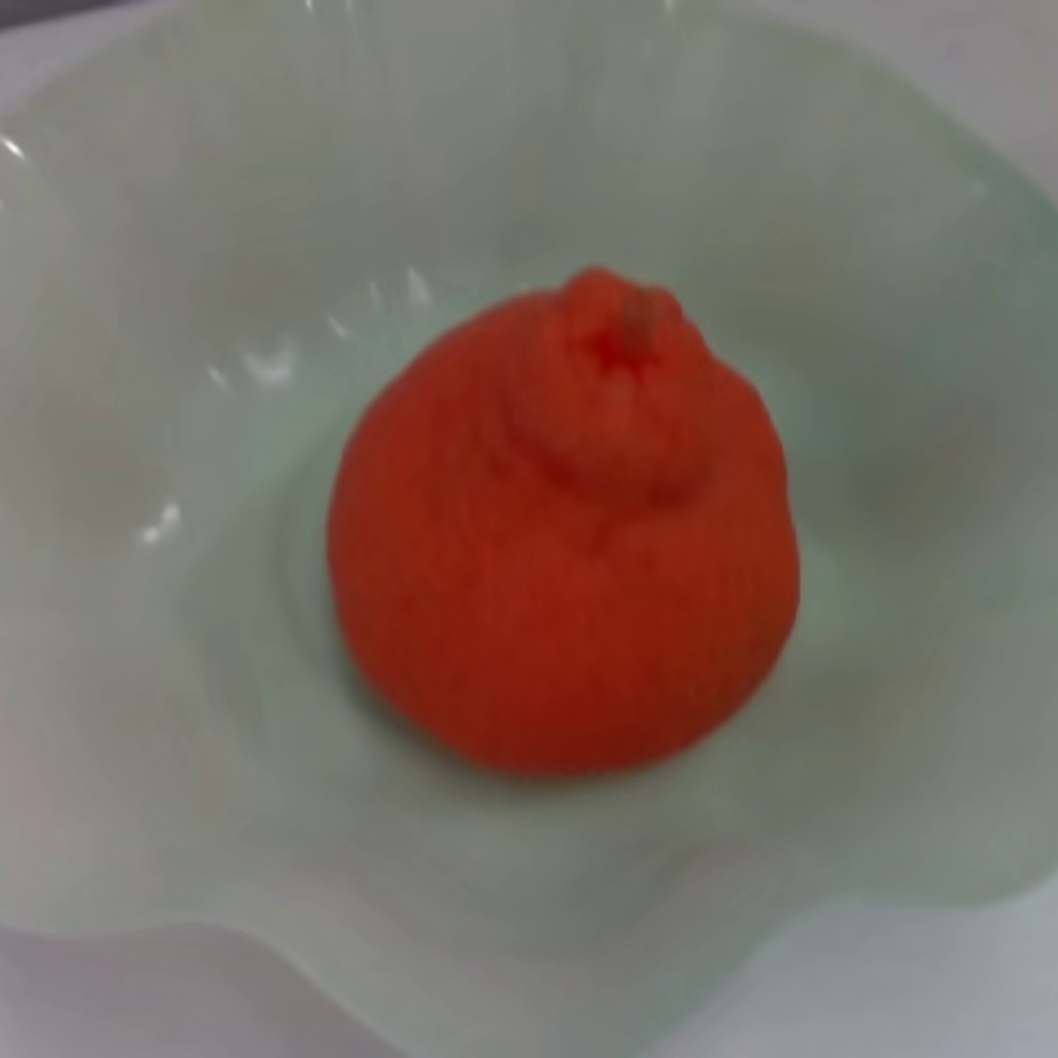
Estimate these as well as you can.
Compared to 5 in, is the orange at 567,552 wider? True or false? False
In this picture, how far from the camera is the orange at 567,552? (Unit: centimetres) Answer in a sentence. The distance from the camera to the orange at 567,552 is 21.4 cm.
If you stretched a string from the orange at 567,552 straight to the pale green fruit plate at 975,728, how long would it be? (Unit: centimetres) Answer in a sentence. Taking depth into account, the orange at 567,552 and the pale green fruit plate at 975,728 are 7.7 cm apart.
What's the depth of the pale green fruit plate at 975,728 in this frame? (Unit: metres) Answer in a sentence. In this image, the depth of the pale green fruit plate at 975,728 is roughly 0.230 m.
